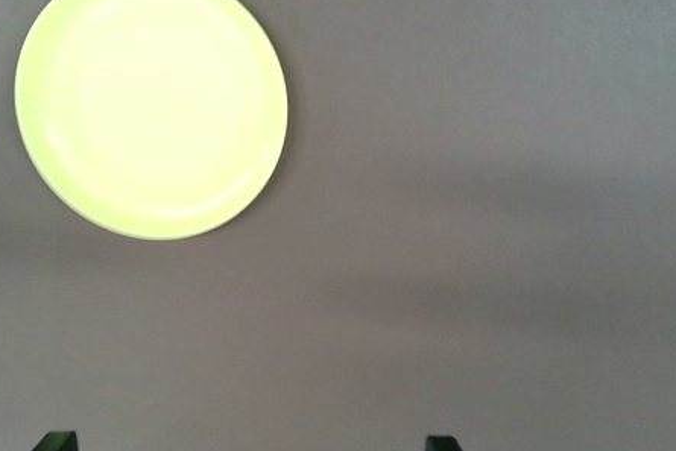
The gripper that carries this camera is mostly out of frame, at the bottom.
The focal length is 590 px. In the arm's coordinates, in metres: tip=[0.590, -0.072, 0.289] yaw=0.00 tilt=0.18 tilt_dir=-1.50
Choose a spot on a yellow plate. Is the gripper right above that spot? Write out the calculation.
Yellow plate: pixel (152, 90)
Where the gripper would land: (272, 203)
Error right in the image ≈ -0.083 m
Error up in the image ≈ 0.084 m
Image right, in the arm's axes = (cos(yaw), sin(yaw)) = (cos(0.00), sin(0.00)) = (1.000, 0.000)
Image up, in the arm's axes = (-sin(yaw), cos(yaw)) = (0.000, 1.000)
Move = error right * image right + error up * image up = -0.083 * (1.000, 0.000) + 0.084 * (0.000, 1.000) = (-0.083, 0.084) m
Target = tip + move = (0.590, -0.072) + (-0.083, 0.084) = (0.507, 0.012) m
Distance to move = sqrt((-0.083)^2 + 0.084^2) = 0.118 m
Lined up (within 0.02 m)? 0.118 >= 0.02, so no
